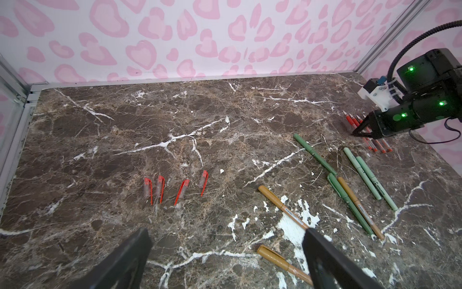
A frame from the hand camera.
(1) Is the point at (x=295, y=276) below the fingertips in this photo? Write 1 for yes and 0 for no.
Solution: 1.
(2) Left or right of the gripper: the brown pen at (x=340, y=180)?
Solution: Right, judging by the image.
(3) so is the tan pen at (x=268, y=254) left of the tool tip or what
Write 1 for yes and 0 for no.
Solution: 0
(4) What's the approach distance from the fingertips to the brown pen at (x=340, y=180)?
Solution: About 25.5 cm, forward only.
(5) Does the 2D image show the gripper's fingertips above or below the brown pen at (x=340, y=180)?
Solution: In the 2D image, the gripper's fingertips are below the brown pen at (x=340, y=180).
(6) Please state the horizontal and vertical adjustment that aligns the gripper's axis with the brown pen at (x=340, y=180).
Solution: Shift 29.0 cm right and 16.5 cm down.
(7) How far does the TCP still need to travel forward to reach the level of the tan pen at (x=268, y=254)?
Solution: 11.4 cm forward.
